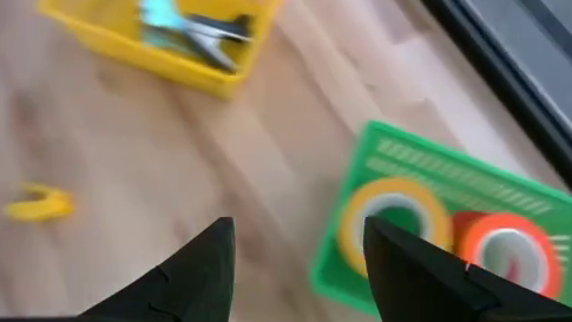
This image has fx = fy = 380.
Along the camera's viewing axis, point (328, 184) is 29 centimetres out.
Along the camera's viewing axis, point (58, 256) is 26 centimetres out.
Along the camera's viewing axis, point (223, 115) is 30 centimetres out.
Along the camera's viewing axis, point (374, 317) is 27 centimetres out.
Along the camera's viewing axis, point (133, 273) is 26 centimetres out.
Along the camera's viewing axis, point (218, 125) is 30 centimetres out.
